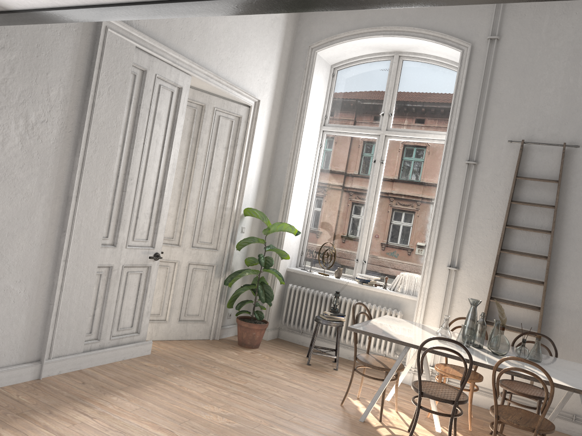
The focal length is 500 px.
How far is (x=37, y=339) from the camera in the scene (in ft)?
12.9

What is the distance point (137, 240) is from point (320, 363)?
255 cm

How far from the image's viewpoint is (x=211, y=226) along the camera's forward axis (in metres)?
5.85

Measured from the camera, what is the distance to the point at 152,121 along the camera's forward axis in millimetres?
4676

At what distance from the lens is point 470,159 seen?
5.46 metres

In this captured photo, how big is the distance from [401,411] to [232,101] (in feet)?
12.4

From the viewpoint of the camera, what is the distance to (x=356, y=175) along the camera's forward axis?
21.6ft

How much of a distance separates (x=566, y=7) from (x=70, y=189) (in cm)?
508

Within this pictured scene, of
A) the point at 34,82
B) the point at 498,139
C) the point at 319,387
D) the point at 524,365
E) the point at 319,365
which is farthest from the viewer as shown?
the point at 319,365

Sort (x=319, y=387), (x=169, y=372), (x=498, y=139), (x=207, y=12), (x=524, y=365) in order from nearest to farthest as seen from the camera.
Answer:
1. (x=207, y=12)
2. (x=524, y=365)
3. (x=169, y=372)
4. (x=319, y=387)
5. (x=498, y=139)

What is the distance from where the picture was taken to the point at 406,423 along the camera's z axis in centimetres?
439

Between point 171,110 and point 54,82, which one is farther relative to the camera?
point 171,110

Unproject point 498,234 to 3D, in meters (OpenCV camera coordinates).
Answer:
(2.17, 0.12, 5.28)

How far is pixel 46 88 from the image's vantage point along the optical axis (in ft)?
12.0

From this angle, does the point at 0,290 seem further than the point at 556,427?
No

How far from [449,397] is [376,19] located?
14.5 feet

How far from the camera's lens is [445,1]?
5.96 feet

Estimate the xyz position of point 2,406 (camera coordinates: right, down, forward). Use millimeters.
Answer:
(-1946, 1242, 3400)

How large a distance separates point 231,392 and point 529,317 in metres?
3.05

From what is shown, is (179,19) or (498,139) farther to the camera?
(498,139)

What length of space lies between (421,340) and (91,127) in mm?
3190

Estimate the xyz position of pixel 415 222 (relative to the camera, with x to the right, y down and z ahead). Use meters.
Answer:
(1.53, 0.00, 6.20)

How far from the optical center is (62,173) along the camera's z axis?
153 inches
